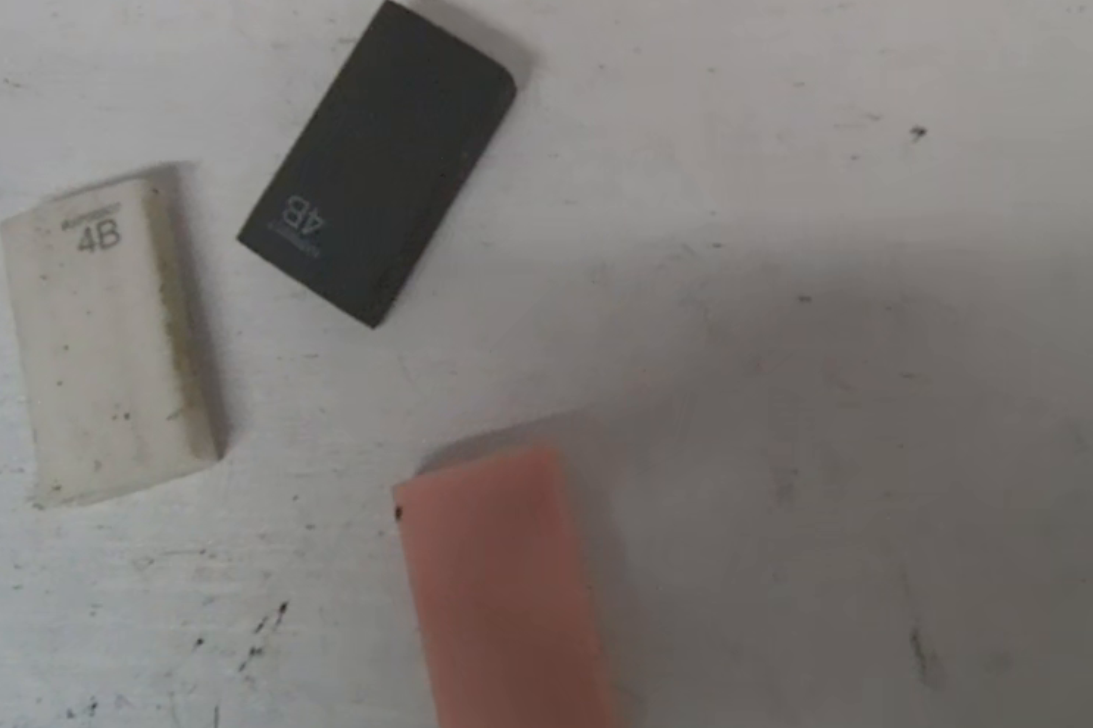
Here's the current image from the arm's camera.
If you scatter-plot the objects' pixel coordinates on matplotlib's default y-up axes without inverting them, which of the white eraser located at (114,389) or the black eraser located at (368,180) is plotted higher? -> The white eraser.
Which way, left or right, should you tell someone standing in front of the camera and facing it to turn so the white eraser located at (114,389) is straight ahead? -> Right.
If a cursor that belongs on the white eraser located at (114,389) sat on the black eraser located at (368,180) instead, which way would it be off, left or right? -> Right.
